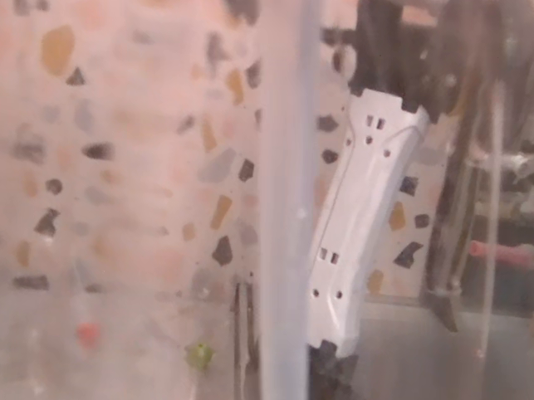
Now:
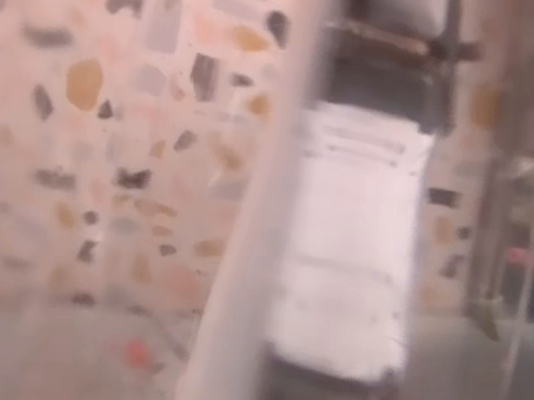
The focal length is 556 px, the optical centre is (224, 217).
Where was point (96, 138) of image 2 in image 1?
[65, 105]
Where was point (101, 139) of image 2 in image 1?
[70, 106]
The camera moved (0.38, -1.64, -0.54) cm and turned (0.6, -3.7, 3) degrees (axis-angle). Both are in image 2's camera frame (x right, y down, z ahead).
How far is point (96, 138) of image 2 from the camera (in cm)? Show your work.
Same point in image 1: (65, 105)
Lens distortion: small, but non-square pixels can throw off triangulation
Depth by eye: about 58.9 cm
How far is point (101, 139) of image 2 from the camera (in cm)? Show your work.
Same point in image 1: (70, 106)
Lens distortion: small, but non-square pixels can throw off triangulation
Depth by eye: about 58.9 cm
